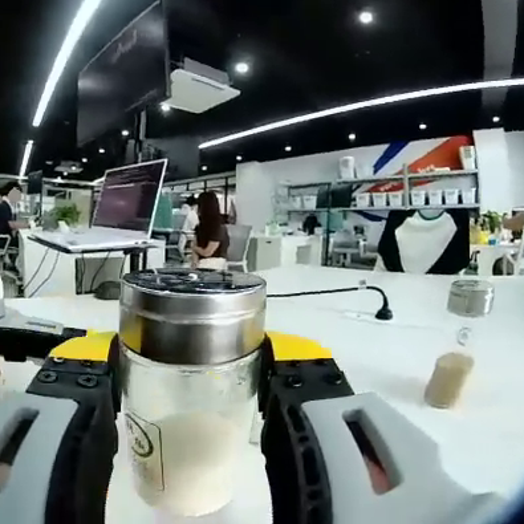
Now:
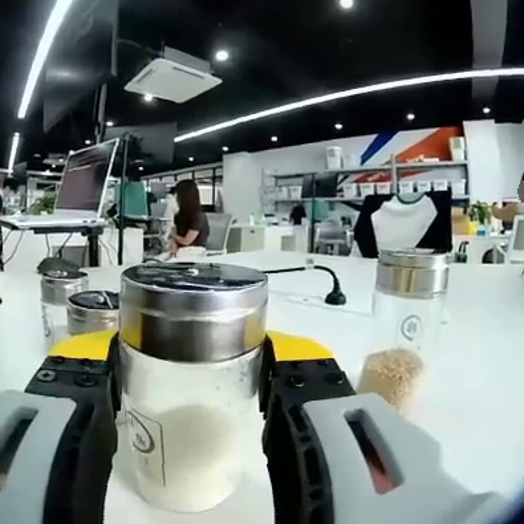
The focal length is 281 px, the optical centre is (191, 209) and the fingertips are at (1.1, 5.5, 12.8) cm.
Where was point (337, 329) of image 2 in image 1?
[382, 342]
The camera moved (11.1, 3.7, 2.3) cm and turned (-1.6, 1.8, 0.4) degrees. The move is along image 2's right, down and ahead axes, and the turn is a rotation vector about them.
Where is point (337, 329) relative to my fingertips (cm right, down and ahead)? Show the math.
Match in image 1: (382, 342)
Lens distortion: too large to triangulate
Estimated depth ≈ 29.8 cm
Right of the camera ≈ 18.6 cm
Down from the camera ≈ 15.3 cm
Offset = (right, down, depth) - fingertips = (18.6, 15.3, 29.8) - (1.1, 5.5, 12.8) = (17.5, 9.8, 17.0) cm
Between the fingers? no
